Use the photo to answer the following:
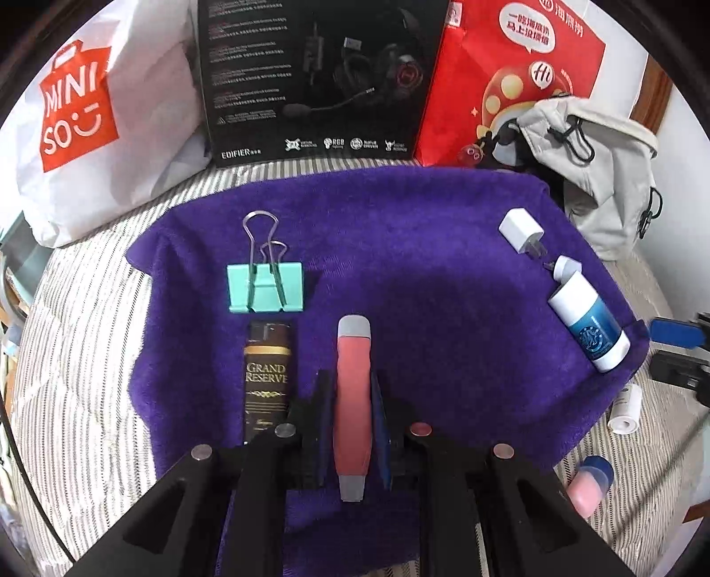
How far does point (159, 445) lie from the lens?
0.077 metres

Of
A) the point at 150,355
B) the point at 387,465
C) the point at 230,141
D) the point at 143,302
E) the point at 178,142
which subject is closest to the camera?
the point at 387,465

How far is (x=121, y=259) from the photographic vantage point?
0.166m

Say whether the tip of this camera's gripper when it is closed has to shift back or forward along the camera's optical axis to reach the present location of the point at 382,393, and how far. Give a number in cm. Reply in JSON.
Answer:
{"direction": "back", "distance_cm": 3.1}

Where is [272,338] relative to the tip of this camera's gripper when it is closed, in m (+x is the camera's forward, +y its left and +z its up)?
(0.000, 0.039, 0.020)

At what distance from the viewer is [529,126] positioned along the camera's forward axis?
0.180 m

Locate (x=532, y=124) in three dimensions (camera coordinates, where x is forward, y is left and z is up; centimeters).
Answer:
(17.6, -17.8, 18.1)

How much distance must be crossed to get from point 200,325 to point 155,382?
4.6 centimetres

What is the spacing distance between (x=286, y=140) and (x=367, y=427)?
0.251 m

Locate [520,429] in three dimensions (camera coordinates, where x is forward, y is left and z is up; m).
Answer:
(0.123, -0.097, -0.070)

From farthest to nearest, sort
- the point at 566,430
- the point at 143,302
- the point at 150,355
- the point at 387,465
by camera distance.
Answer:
the point at 143,302
the point at 566,430
the point at 150,355
the point at 387,465

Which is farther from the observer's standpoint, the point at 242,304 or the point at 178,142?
the point at 178,142

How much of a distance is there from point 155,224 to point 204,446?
139 mm

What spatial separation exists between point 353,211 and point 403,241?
0.041m

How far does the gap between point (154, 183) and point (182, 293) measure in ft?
0.475

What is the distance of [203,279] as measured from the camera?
0.469 ft

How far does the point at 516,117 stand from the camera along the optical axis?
192 mm

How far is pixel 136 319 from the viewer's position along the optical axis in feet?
0.467

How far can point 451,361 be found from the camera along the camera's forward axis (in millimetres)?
143

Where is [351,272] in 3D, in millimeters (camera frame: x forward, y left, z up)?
(168, 0, 22)

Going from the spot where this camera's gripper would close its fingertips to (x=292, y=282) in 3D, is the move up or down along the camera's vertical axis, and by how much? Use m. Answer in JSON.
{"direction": "up", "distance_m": 0.048}

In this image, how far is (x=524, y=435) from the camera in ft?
0.395

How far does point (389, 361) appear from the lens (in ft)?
0.458

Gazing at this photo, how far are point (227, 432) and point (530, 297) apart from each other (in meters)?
0.215

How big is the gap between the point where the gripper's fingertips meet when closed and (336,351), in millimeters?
17

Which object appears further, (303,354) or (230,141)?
(230,141)

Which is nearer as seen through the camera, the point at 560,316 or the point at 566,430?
the point at 566,430
